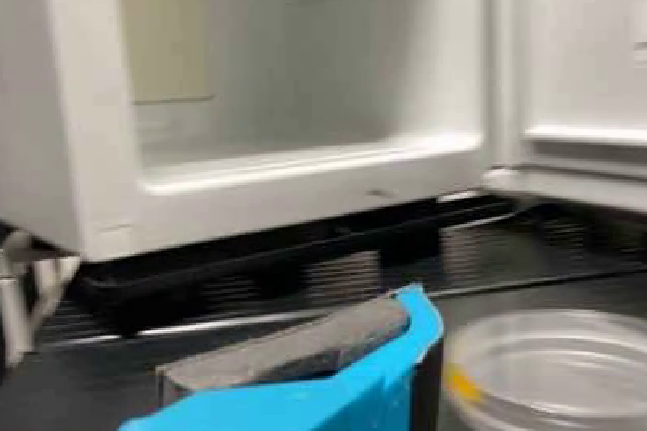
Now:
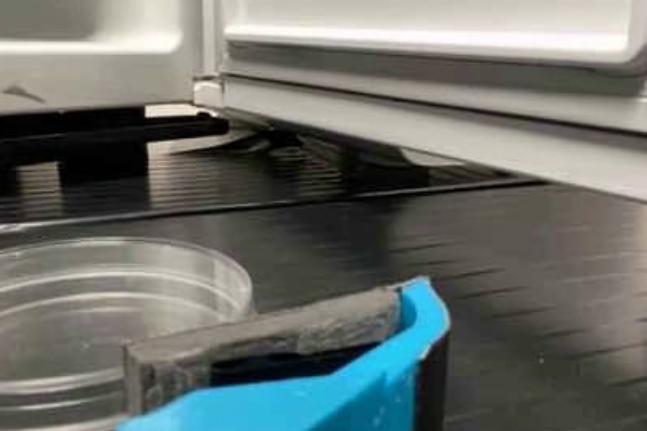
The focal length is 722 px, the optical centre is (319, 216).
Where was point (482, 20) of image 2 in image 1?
out of view
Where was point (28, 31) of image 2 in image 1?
[318, 134]
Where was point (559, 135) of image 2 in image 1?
out of view
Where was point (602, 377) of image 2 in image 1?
out of view
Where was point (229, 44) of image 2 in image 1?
[529, 143]
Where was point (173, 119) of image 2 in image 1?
[471, 205]
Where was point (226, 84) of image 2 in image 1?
[522, 175]
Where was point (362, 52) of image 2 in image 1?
out of view
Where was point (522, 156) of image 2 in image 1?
out of view
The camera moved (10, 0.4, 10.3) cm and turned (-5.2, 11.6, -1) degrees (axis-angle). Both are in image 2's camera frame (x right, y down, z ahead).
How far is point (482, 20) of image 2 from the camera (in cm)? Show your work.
Same point in image 1: out of view, so can't triangulate
Estimated depth ≈ 27.4 cm
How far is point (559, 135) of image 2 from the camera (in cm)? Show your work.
Same point in image 1: out of view, so can't triangulate
Estimated depth ≈ 25.4 cm
